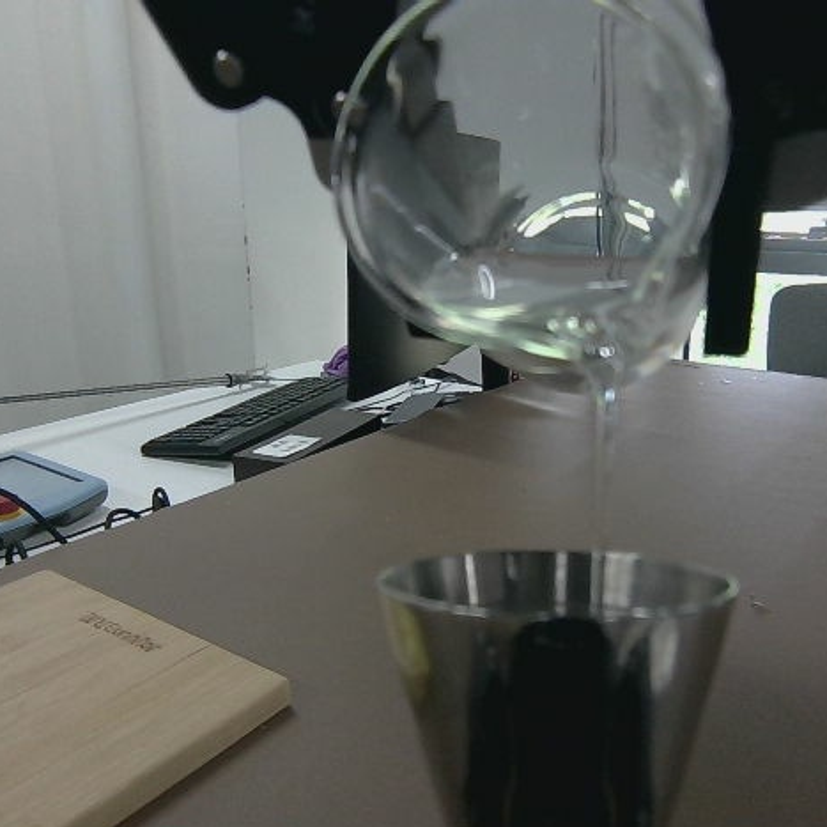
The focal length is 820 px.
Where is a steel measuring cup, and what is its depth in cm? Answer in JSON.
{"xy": [555, 709], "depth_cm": 9.0}
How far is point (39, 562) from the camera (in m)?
0.627
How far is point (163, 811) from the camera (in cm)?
37.9
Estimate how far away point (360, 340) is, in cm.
95.2
